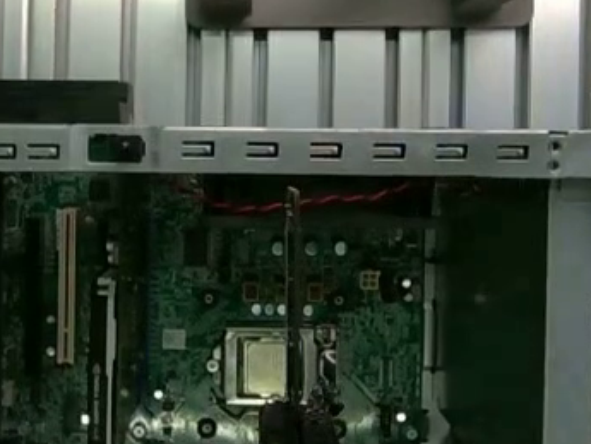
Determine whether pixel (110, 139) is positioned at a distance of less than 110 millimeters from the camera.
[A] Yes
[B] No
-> B
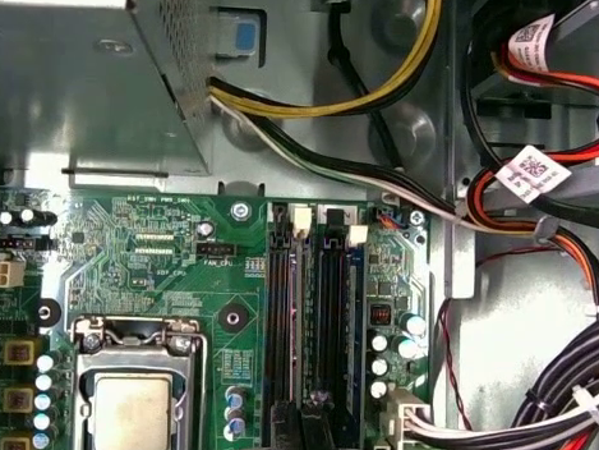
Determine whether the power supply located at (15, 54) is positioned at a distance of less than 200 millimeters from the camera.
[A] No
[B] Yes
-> B
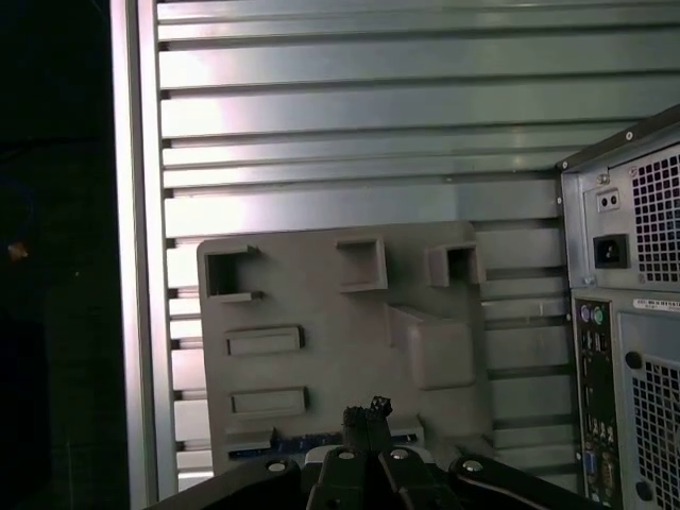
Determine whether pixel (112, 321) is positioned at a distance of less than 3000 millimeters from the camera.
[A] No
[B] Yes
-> B
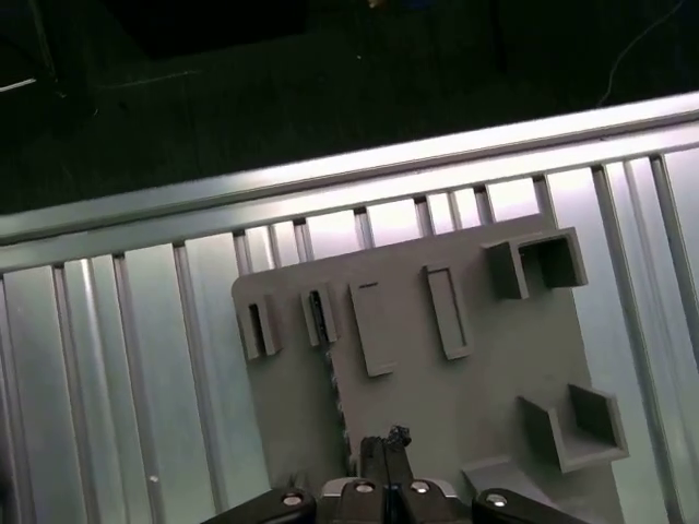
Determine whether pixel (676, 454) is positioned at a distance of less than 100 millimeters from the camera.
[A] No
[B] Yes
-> A
